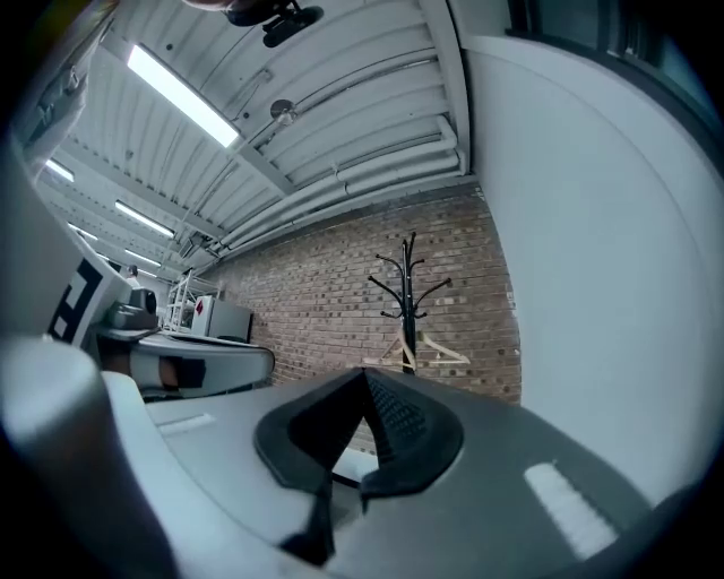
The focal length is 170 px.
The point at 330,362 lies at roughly 1270 millimeters from the camera.
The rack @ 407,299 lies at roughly 754 millimeters from the camera.
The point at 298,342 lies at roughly 1448 millimeters from the camera.
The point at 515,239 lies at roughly 784 millimeters from the camera.
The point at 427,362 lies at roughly 1003 millimeters from the camera.
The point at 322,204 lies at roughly 1493 millimeters from the camera.
